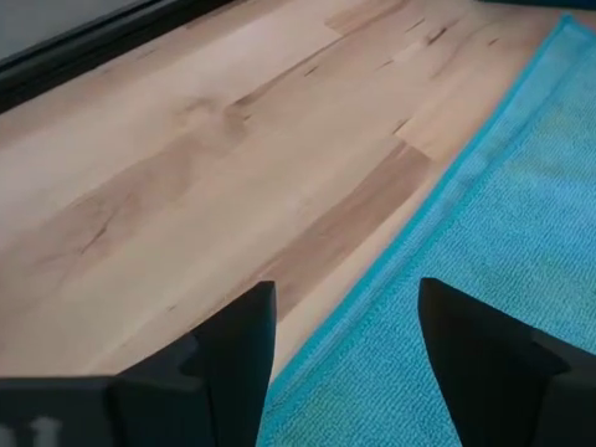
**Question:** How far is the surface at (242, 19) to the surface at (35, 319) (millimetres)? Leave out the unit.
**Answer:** 260

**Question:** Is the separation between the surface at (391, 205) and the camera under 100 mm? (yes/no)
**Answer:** No.

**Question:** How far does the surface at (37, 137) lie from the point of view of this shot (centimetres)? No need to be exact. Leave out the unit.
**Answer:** 25

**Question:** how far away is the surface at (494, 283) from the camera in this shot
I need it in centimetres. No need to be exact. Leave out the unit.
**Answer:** 20

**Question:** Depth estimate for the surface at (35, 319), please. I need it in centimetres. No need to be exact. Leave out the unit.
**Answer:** 19

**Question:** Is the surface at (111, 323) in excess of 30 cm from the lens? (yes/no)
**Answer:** No.

